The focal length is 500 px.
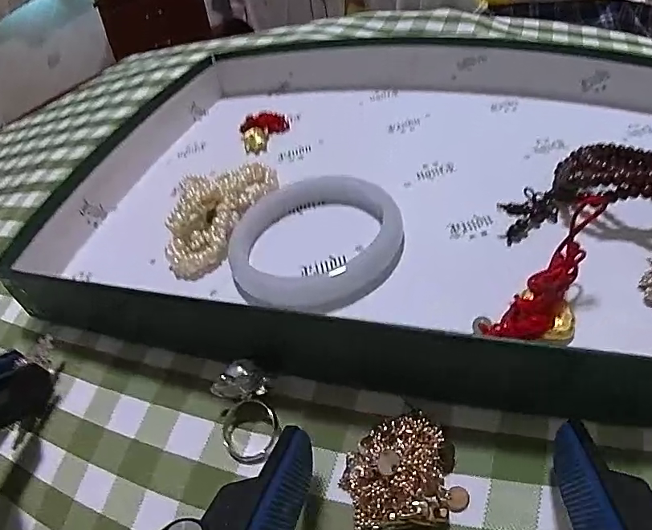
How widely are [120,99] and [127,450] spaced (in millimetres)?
356

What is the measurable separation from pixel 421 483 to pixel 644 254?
0.407 feet

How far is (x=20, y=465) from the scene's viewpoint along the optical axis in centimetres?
15.4

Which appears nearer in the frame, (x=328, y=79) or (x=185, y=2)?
(x=328, y=79)

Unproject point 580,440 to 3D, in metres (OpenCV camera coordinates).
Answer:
(0.056, 0.039, 0.095)

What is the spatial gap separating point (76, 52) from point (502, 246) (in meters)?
2.616

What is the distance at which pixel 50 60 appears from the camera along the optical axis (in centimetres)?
208.4

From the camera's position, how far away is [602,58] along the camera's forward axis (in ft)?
0.743

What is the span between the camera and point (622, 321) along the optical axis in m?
0.140

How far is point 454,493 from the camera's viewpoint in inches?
4.56

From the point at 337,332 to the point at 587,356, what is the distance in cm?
6.1

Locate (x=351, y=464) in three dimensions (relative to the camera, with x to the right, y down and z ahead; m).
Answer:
(0.006, 0.054, 0.128)

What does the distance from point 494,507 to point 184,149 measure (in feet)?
0.853

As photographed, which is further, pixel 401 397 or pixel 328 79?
pixel 328 79

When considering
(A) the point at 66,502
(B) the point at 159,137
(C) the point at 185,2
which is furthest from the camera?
(C) the point at 185,2

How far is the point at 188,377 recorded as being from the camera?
0.166 metres

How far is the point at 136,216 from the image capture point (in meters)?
0.248

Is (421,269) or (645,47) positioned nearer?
(421,269)

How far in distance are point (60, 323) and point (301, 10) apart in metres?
0.893

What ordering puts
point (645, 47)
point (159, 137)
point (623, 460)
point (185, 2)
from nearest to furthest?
point (623, 460) < point (159, 137) < point (645, 47) < point (185, 2)

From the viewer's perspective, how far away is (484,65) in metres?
0.259

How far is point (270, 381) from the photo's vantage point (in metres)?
0.156

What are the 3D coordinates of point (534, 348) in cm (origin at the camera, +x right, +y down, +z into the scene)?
(4.7, 1.8, 10.3)
